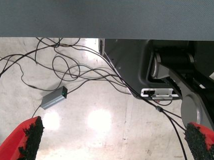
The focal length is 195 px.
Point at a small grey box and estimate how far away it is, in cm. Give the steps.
Location: (54, 99)
Edges: (40, 105), (67, 90)
Size in the image = √((67 − 40)² + (105 − 90)²) = 31 px
Physical size ≈ 23.7 cm
Distance from the camera = focal length × physical size ÷ size in the image = 195 × 23.7 ÷ 31 = 149.1 cm
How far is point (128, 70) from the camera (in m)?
0.959
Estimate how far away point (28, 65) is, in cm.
133.0
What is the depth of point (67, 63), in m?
1.321
